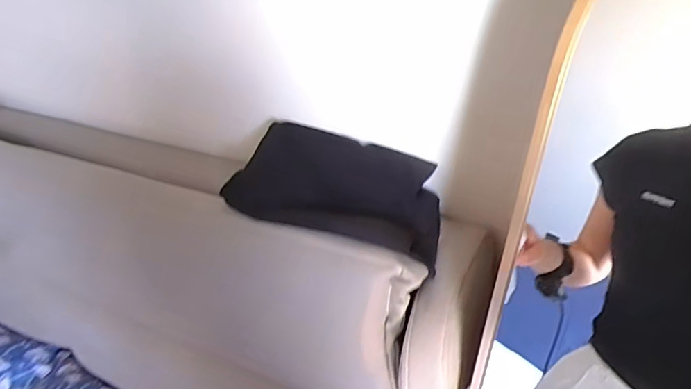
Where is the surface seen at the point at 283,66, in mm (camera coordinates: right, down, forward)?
(-151, -311, 1169)

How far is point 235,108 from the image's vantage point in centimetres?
119.1

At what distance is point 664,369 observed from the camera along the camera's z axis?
0.693 m

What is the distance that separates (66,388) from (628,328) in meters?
1.070

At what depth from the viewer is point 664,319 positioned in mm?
700

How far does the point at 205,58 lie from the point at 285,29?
8.07 inches

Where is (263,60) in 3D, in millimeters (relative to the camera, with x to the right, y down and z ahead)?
(-198, -327, 1171)

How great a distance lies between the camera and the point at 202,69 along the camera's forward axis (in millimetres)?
1082

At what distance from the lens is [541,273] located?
2.665 ft

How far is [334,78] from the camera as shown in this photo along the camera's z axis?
1240 mm

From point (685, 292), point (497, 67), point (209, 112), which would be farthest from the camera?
point (209, 112)

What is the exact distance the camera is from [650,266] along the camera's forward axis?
719mm

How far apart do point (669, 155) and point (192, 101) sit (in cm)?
91.0

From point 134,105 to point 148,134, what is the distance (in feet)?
0.260

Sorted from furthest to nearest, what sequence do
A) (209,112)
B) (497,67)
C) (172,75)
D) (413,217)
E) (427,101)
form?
(427,101) → (209,112) → (172,75) → (413,217) → (497,67)

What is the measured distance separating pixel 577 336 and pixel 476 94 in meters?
0.551

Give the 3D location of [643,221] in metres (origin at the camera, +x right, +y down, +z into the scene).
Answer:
(0.450, 0.041, 0.727)

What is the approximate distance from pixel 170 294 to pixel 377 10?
82.6cm

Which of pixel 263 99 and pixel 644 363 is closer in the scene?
pixel 644 363

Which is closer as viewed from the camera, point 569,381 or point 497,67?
point 497,67

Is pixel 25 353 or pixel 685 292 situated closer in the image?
pixel 685 292

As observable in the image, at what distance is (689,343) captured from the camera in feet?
2.214

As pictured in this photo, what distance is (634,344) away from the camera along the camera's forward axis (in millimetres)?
727
